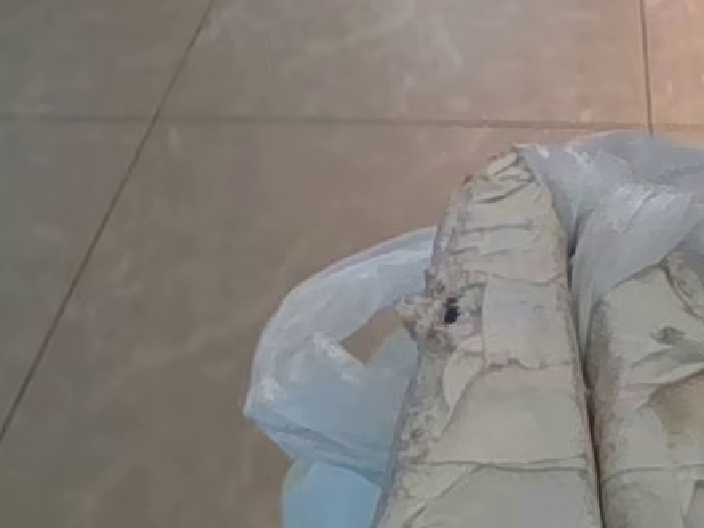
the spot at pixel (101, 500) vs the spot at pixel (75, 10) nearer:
the spot at pixel (101, 500)
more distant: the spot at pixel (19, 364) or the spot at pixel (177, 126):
the spot at pixel (177, 126)
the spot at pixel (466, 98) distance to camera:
1.3m
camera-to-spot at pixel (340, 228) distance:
1.1m
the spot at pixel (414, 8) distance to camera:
1.5m
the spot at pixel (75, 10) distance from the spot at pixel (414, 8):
0.5m
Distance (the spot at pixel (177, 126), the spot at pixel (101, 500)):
0.5m
